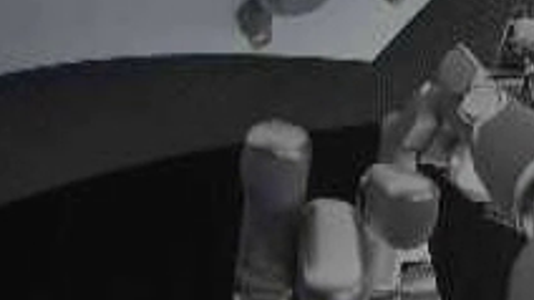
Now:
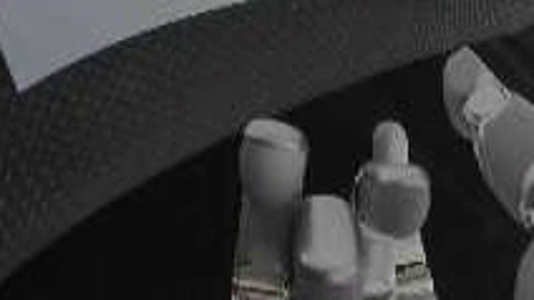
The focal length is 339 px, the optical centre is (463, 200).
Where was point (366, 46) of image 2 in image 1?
[243, 113]
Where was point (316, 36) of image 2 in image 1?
[182, 98]
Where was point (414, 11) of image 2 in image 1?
[298, 87]
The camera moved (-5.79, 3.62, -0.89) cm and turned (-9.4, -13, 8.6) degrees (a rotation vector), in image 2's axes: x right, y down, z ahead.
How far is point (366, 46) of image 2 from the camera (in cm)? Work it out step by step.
Match in image 1: (243, 113)
Lens distortion: too large to triangulate
Depth by eye ≈ 32.2 cm
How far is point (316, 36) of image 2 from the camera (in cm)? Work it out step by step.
Match in image 1: (182, 98)
Lens distortion: too large to triangulate
Depth by eye ≈ 24.7 cm
